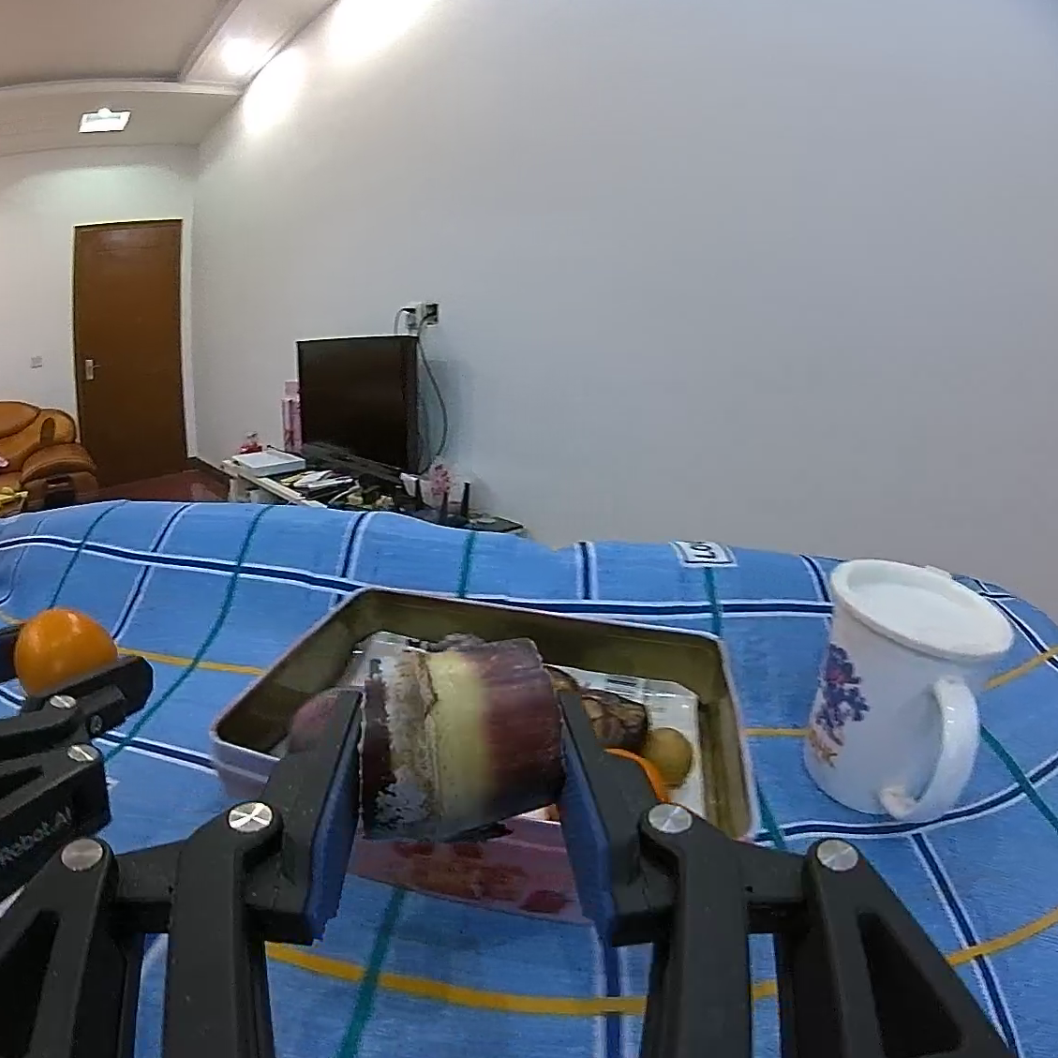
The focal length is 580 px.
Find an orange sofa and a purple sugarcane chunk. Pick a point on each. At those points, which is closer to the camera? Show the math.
Orange sofa: pixel (21, 449), depth ≈ 281.8 cm
Purple sugarcane chunk: pixel (459, 738), depth ≈ 9.7 cm
Compare the depths: 9.7 < 281.8
Answer: purple sugarcane chunk
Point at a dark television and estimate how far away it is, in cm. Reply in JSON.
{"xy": [358, 402], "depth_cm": 195.3}
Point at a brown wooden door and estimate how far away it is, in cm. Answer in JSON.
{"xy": [129, 344], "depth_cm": 362.3}
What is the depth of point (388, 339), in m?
1.748
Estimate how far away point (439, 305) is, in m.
1.746
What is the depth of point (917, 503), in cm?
83.6
